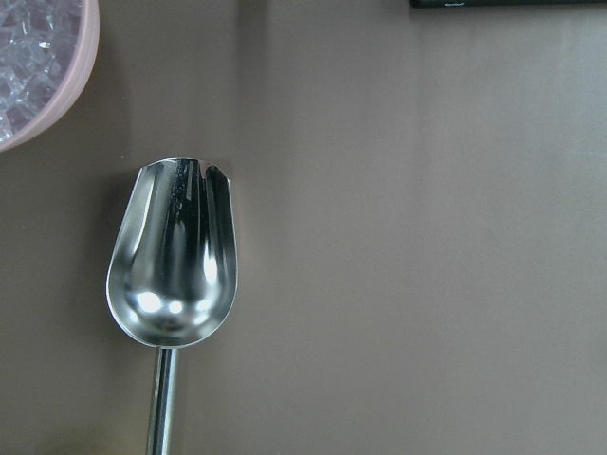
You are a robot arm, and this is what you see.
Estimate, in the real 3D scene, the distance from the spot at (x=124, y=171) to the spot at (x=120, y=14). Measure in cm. Looks like 12.2 centimetres.
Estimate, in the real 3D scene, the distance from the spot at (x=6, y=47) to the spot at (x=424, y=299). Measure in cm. Looks like 37.4 centimetres.
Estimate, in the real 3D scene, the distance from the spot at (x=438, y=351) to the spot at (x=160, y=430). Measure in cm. Looks like 24.7 centimetres.
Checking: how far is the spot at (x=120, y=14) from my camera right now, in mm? 342 millimetres.
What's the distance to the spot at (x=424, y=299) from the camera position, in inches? Maybe 15.6 inches.
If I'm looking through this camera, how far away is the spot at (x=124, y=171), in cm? 35.7 centimetres.
